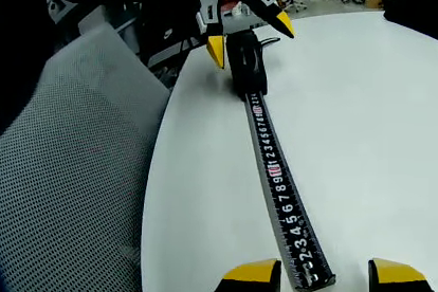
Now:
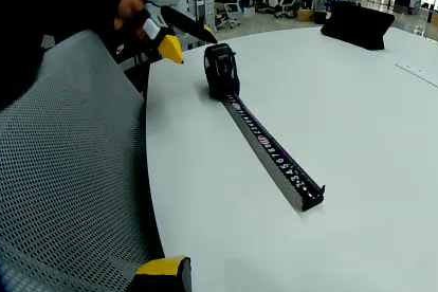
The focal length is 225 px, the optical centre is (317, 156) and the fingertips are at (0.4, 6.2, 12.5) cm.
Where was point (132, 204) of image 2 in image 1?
[136, 223]
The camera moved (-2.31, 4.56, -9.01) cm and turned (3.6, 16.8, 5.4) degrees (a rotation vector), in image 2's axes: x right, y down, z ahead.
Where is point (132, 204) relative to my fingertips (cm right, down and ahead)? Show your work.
In image 1: (136, 223)
Lens distortion: too large to triangulate
Depth by eye ≈ 19.0 cm
Right of the camera ≈ -21.4 cm
Down from the camera ≈ 5.6 cm
Offset = (right, down, depth) − fingertips = (-21.4, 5.6, 19.0) − (0.4, 6.2, 12.5) = (-21.8, -0.6, 6.5) cm
Between the fingers? no
